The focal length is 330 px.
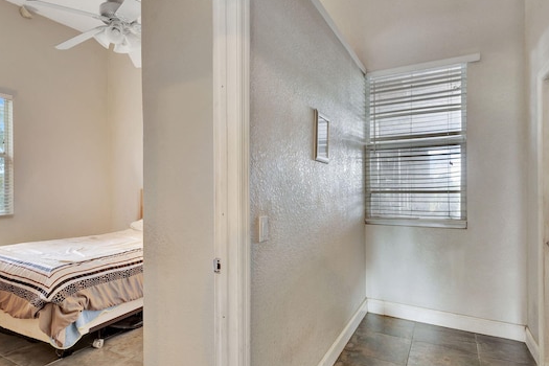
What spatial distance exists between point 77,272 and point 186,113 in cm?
161

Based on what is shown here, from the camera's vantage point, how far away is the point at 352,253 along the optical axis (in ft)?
9.30

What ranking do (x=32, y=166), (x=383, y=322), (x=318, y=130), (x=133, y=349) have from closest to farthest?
(x=318, y=130), (x=133, y=349), (x=383, y=322), (x=32, y=166)

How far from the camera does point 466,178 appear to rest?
115 inches

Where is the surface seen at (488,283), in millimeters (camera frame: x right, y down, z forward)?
(1806, 852, 2852)

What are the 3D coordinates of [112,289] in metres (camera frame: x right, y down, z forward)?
(-1.29, 0.84, 2.53)

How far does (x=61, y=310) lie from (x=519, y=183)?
361 cm

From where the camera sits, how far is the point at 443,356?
96.8 inches

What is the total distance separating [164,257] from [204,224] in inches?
13.2

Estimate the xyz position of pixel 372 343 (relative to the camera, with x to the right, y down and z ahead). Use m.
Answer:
(0.77, 1.27, 2.62)

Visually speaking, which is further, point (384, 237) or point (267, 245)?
point (384, 237)

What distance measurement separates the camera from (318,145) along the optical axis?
79.5 inches

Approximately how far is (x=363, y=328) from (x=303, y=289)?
1345mm

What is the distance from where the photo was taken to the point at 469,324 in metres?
2.90

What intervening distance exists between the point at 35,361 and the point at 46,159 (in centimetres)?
296

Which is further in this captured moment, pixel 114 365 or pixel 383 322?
pixel 383 322

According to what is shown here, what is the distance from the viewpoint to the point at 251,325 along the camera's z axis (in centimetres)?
139

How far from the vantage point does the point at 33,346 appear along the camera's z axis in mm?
2481

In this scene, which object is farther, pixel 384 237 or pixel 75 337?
pixel 384 237

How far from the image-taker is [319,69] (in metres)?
2.09

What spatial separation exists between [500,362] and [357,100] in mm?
2258

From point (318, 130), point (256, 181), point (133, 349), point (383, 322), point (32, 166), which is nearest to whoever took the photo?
point (256, 181)

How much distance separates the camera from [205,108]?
1.58m
